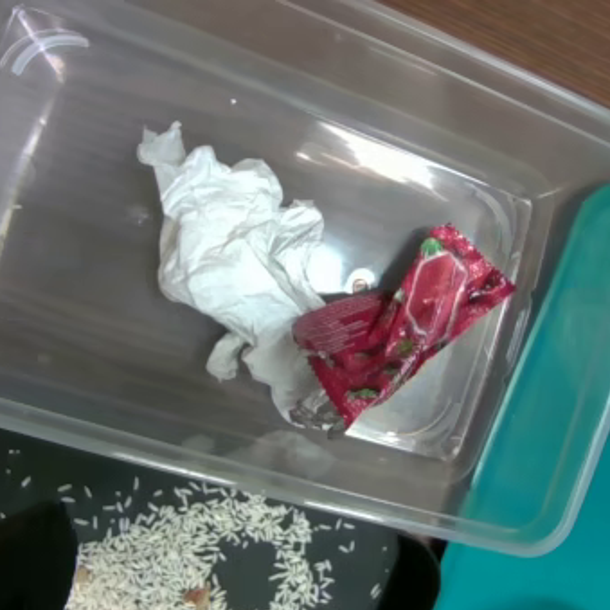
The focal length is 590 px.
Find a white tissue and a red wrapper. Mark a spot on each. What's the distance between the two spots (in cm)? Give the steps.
White tissue: at (236, 242), depth ≈ 26.1 cm
Red wrapper: at (373, 335), depth ≈ 28.8 cm
Offset in the image plane ≈ 7.5 cm
Depth offset = 28.8 − 26.1 = 2.7 cm
Straight-line distance = √(offset in the image plane² + depth offset²) = √(7.5² + 2.7²) = 8.0 cm
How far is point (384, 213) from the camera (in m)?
0.321
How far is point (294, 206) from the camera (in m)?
0.295
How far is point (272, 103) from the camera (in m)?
0.306
